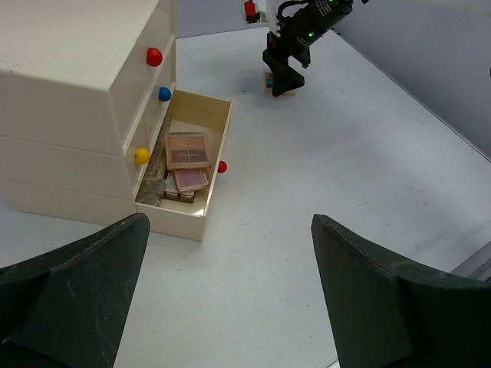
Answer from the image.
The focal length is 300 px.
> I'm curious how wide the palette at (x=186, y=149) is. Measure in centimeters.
Around 6.5 cm across.
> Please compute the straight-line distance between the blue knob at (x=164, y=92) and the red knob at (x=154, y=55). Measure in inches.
My estimate is 3.4 in.
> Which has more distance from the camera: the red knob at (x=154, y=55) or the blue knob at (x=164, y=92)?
That's the blue knob.
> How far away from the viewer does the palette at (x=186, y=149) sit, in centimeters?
Its depth is about 46.9 cm.
